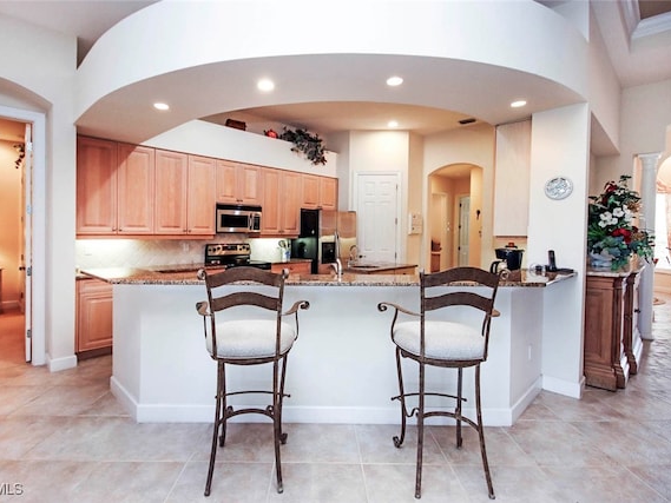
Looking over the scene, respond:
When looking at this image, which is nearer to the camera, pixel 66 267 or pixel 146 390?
pixel 146 390

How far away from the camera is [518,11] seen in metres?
2.54

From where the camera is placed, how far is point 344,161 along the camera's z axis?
248 inches

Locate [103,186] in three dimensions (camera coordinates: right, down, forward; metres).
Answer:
(-2.49, -0.69, 3.96)

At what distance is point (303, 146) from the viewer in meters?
5.77

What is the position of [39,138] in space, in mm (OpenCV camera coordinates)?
(-2878, -1100, 3565)

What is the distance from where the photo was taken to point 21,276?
606cm

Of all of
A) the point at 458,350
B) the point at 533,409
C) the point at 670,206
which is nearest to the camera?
the point at 458,350

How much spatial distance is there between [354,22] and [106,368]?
368cm

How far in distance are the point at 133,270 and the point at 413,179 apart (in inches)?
179

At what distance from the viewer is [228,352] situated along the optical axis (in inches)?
74.1

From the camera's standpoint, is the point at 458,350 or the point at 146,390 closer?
the point at 458,350

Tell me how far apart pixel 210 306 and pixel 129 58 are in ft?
6.77

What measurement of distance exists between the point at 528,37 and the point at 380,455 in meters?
2.83

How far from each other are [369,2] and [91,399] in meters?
3.46

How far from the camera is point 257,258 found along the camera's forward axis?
579 cm

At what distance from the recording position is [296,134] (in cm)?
575

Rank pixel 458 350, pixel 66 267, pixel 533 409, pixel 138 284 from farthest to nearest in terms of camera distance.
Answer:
pixel 66 267 > pixel 533 409 > pixel 138 284 > pixel 458 350

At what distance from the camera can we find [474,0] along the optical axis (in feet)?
7.92

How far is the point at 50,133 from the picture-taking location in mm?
3477

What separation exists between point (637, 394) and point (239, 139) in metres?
5.01

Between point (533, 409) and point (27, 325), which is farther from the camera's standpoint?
point (27, 325)

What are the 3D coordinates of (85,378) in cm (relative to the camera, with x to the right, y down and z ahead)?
(-226, 115, 334)
